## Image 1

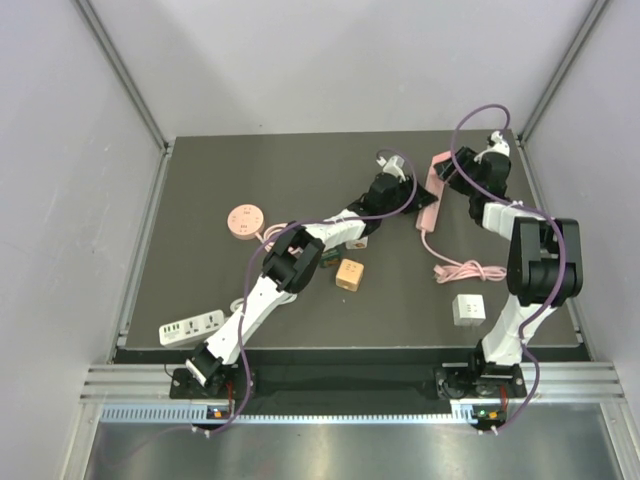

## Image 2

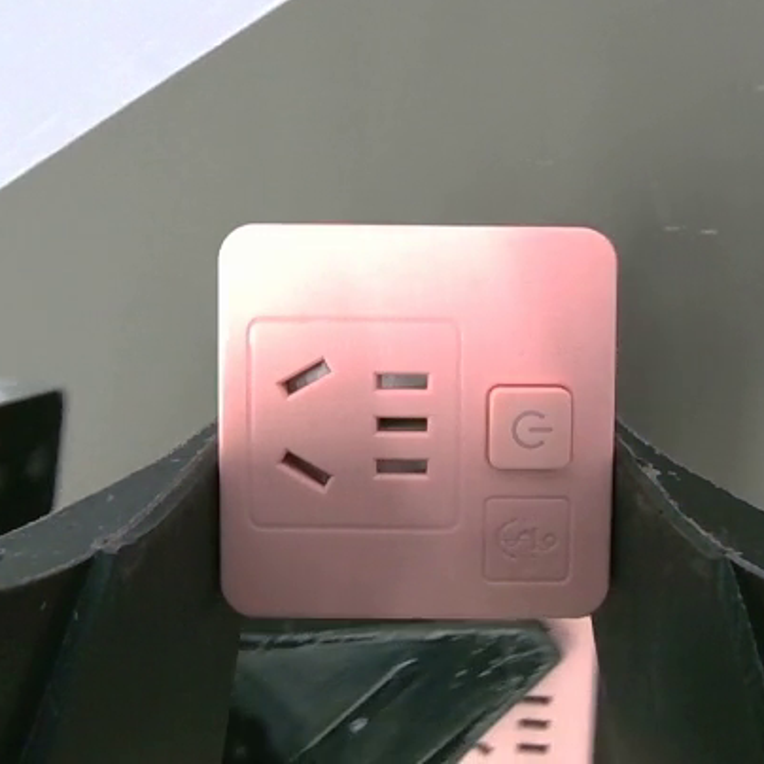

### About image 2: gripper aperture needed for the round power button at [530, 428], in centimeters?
1.2 cm.

